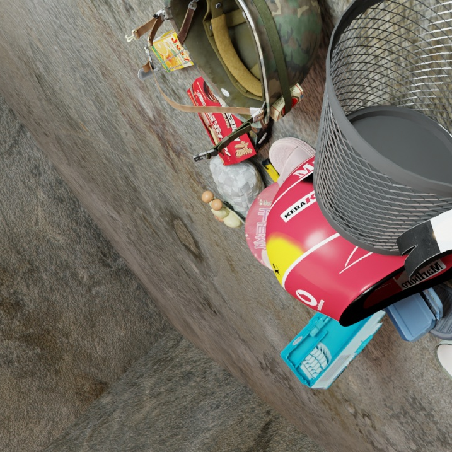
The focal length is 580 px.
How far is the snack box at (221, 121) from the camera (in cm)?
102.5
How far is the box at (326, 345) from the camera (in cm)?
113.1
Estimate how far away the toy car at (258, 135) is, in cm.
100.4
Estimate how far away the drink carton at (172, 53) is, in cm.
100.2
